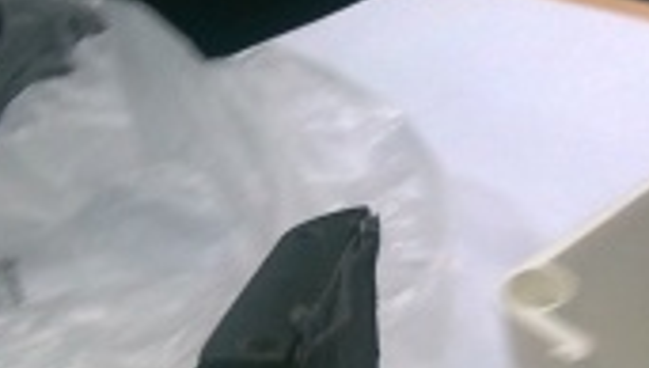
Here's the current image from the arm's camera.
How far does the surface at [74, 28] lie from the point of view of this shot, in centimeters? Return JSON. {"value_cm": 38.9}
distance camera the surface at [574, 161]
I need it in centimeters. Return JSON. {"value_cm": 39.2}
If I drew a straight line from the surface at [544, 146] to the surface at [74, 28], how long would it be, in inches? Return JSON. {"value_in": 8.7}
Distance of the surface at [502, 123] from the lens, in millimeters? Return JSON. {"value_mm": 439}
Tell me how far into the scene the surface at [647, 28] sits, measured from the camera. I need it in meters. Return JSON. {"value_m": 0.500}
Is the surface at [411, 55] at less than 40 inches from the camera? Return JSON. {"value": true}
